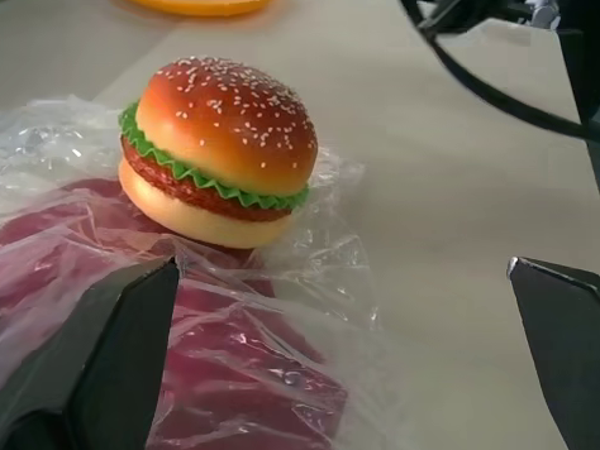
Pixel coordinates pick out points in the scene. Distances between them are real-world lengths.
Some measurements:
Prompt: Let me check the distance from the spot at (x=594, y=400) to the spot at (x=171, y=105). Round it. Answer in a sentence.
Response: The real-world distance between the spot at (x=594, y=400) and the spot at (x=171, y=105) is approximately 17 cm.

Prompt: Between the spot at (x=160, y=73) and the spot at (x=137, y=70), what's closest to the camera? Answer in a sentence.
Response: Between the spot at (x=160, y=73) and the spot at (x=137, y=70), the lens is nearest to the spot at (x=160, y=73).

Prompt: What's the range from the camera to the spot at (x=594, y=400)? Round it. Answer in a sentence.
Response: The range from the camera to the spot at (x=594, y=400) is 7 cm.

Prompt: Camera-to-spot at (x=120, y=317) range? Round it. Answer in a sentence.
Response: Looking through the camera, the spot at (x=120, y=317) is about 7 cm away.

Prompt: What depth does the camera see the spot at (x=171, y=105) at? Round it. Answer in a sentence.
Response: The spot at (x=171, y=105) lies at roughly 19 cm from the camera.

